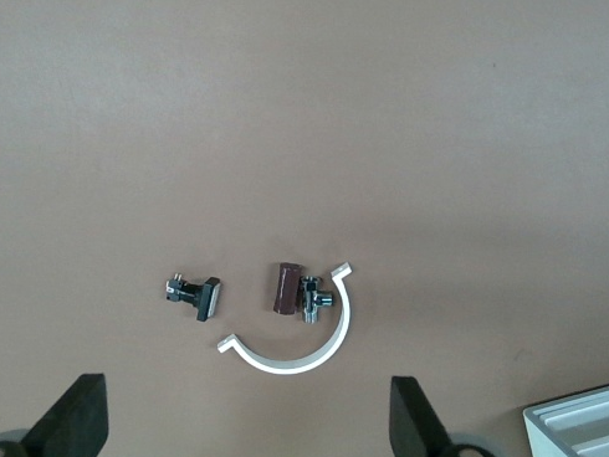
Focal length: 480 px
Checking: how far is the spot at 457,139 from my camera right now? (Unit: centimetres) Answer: From where the picture was taken, the spot at 457,139 is about 61.2 centimetres away.
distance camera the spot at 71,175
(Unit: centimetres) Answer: Relative to the camera, the spot at 71,175 sits at a depth of 58.1 centimetres.
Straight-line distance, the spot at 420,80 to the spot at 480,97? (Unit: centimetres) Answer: The vector from the spot at 420,80 to the spot at 480,97 has a length of 7.9 centimetres.
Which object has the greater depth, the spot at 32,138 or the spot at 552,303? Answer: Looking at the spot at 32,138 and the spot at 552,303, the one further back is the spot at 552,303.
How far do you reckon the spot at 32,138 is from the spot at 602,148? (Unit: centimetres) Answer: The distance of the spot at 32,138 from the spot at 602,148 is about 71.5 centimetres.
